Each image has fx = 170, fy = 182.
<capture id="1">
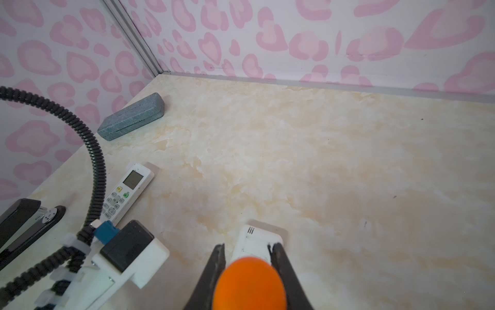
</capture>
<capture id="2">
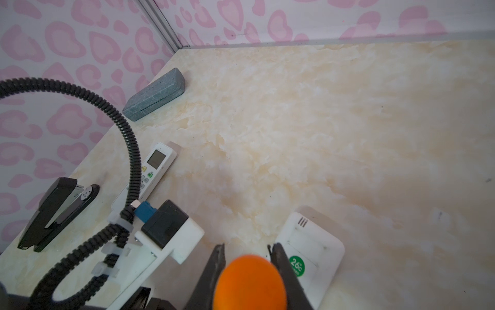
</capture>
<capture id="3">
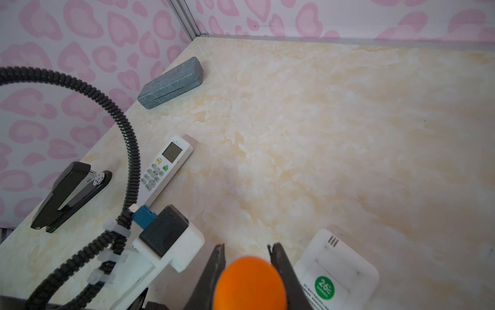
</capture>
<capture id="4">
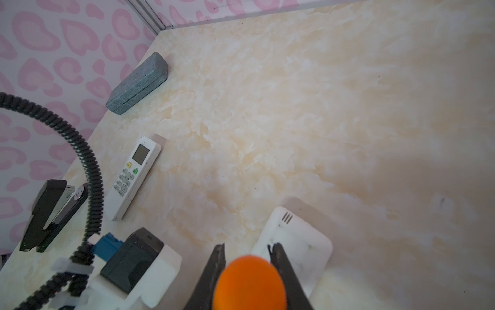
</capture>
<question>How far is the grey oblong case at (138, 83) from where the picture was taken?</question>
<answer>~0.369 m</answer>
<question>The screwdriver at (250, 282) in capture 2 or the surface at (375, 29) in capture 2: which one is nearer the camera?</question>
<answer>the screwdriver at (250, 282) in capture 2</answer>
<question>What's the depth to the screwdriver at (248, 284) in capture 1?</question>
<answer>~0.059 m</answer>
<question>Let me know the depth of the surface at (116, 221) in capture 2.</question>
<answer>~0.140 m</answer>
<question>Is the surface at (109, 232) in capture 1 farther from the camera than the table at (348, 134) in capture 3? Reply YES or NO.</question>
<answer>NO</answer>
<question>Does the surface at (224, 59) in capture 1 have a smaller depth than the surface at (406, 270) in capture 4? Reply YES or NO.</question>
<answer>NO</answer>
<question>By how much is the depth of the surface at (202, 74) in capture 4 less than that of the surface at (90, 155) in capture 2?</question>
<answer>0.120 m</answer>
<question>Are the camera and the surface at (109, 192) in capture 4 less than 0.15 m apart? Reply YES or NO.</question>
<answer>NO</answer>
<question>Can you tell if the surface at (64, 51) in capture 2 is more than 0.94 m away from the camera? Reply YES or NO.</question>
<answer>NO</answer>
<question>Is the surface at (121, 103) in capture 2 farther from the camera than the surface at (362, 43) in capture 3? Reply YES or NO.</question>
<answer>YES</answer>
